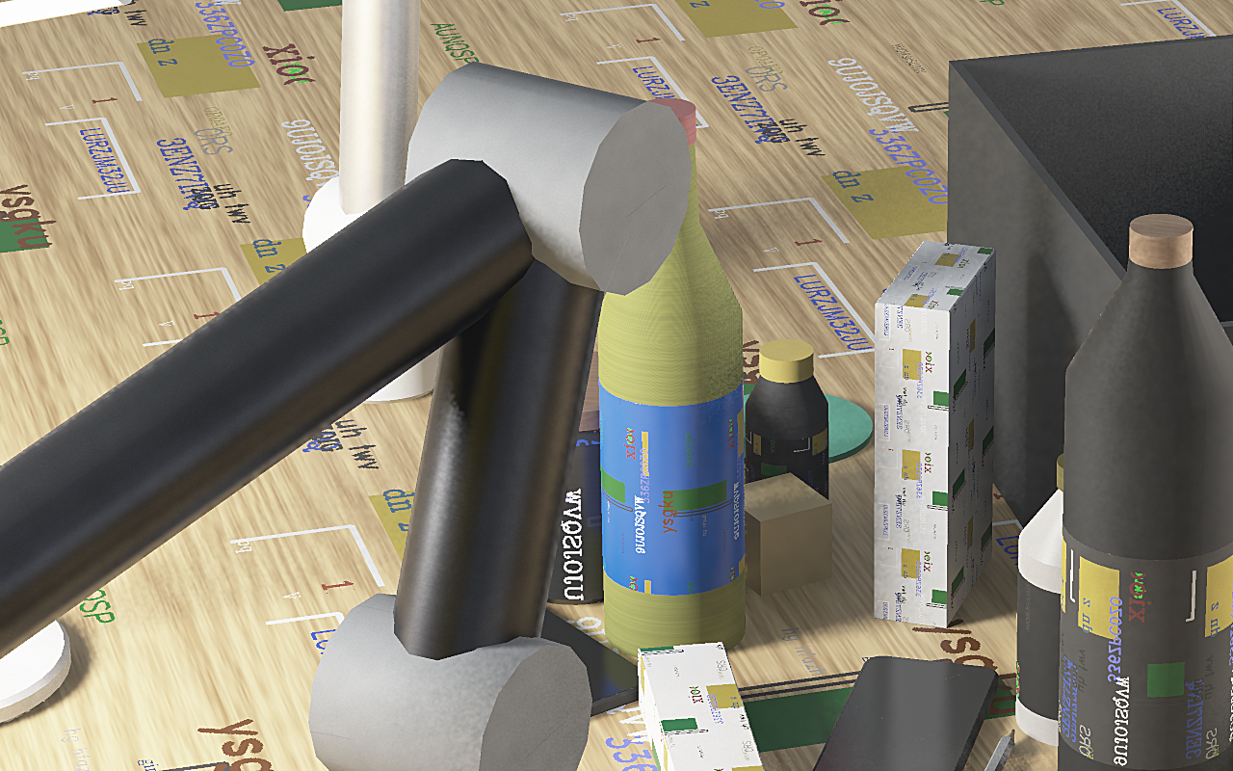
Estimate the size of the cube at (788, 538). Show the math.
Actual size ≈ 6.6 cm
Endpoints: (788, 473), (788, 588)
Size in the image = 588 - 473 = 115 px
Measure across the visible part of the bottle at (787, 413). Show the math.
Actual size ≈ 7.4 cm
Endpoints: (787, 339), (787, 472)
Size in the image = 472 - 339 = 133 px
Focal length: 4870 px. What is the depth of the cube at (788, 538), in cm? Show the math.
Depth = focal length · actual size / size in the image = 4870 · 6.6 / 115 = 279.5 cm
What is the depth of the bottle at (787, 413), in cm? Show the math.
Depth = focal length · actual size / size in the image = 4870 · 7.4 / 133 = 271.0 cm
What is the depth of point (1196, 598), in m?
2.359
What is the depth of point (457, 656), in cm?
219.4
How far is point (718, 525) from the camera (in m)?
2.568
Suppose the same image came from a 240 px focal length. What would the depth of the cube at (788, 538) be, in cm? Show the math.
Depth = focal length · actual size / size in the image = 240 · 6.6 / 115 = 13.8 cm
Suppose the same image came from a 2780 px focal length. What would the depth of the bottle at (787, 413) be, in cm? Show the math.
Depth = focal length · actual size / size in the image = 2780 · 7.4 / 133 = 154.7 cm
